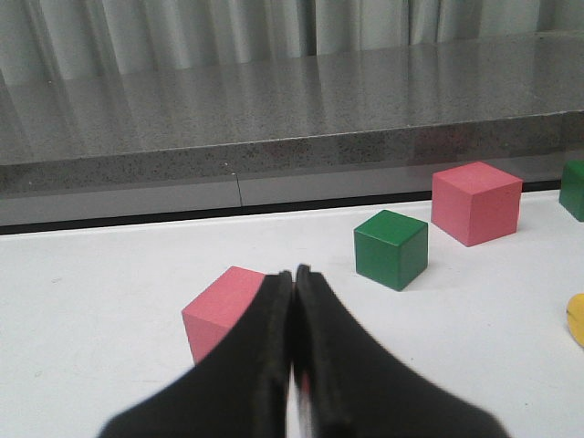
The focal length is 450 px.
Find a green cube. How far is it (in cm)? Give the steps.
Position in the image: (392, 239)
Endpoints: (391, 212), (391, 286)
Span in pixels = 286 − 212 = 74 px
True span ≈ 7.0 cm
Distance = focal length × true span ÷ span in pixels = 450 × 7.0 ÷ 74 = 42.6 cm
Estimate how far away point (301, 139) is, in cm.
51.8
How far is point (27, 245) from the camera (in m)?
0.555
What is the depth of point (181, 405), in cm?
6.3
